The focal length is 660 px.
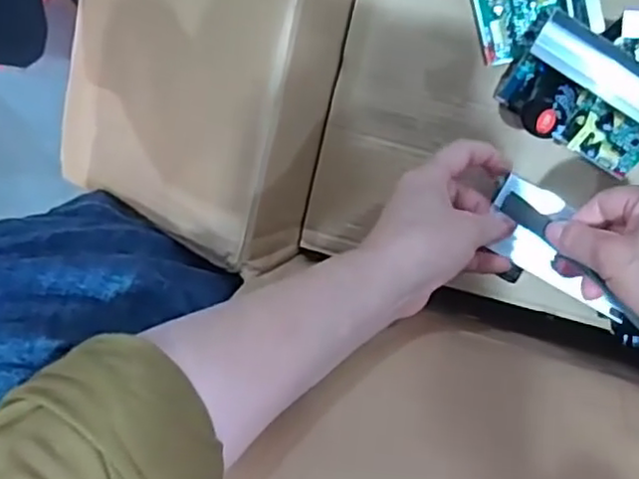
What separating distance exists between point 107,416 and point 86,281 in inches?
5.39

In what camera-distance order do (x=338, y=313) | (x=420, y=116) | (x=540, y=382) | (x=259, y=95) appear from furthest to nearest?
(x=420, y=116), (x=259, y=95), (x=540, y=382), (x=338, y=313)

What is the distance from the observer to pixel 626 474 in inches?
12.96

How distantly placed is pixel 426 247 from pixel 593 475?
0.15 meters

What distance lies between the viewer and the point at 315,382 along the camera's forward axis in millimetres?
332

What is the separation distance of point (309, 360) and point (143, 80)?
29.8 centimetres

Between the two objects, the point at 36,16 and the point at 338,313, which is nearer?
the point at 338,313

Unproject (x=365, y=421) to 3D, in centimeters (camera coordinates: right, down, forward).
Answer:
(2.5, 9.2, 33.2)

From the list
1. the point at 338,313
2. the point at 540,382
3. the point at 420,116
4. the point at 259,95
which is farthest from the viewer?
the point at 420,116

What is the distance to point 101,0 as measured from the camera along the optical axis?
1.820 ft

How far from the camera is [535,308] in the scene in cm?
50.2

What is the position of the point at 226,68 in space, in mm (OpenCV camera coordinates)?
(-58, -113, 442)

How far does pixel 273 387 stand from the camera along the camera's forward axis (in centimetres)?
29.5

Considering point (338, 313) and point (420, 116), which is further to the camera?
point (420, 116)

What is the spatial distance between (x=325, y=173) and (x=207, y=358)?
265 mm

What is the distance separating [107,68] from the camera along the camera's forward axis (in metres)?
0.55

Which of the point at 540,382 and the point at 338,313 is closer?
the point at 338,313

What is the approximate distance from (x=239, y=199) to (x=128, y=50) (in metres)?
0.18

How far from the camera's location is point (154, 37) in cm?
50.2

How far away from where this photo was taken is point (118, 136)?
1.786 ft

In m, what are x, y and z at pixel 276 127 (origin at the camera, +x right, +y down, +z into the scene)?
(-0.025, -0.073, 0.430)

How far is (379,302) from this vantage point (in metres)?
0.34

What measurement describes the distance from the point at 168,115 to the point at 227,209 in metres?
0.10
